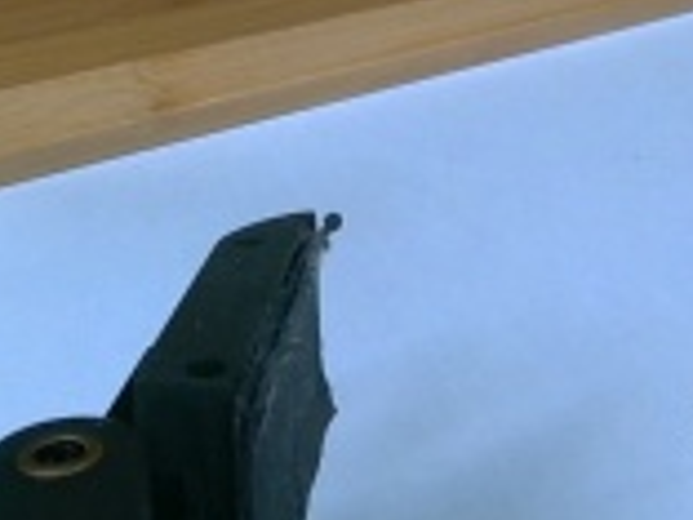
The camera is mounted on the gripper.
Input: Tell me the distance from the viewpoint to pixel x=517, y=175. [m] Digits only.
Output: 0.229
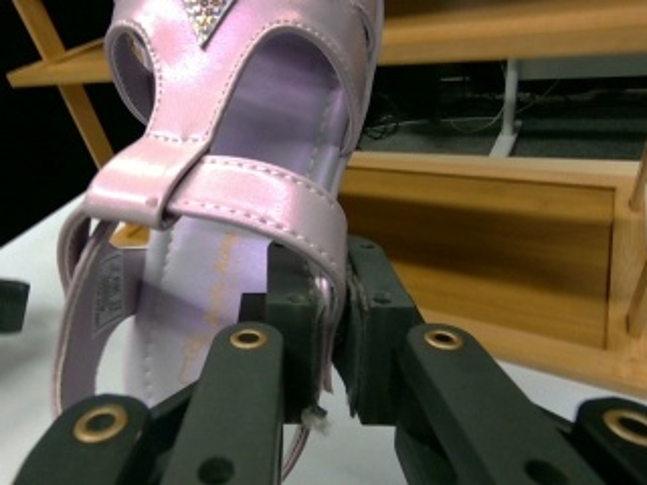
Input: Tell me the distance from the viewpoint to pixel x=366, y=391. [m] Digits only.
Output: 0.079
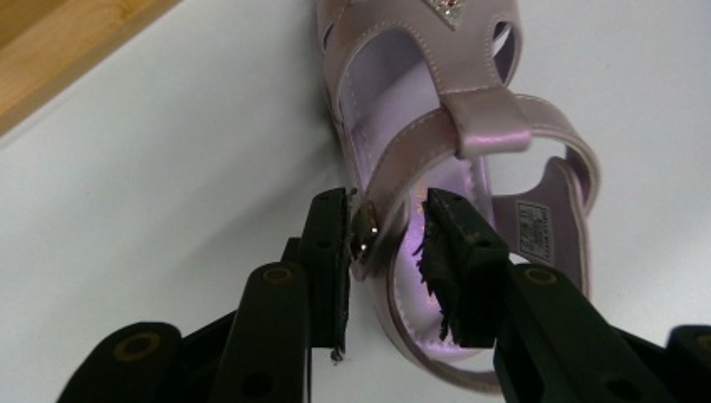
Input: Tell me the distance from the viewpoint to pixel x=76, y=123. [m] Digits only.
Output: 0.150
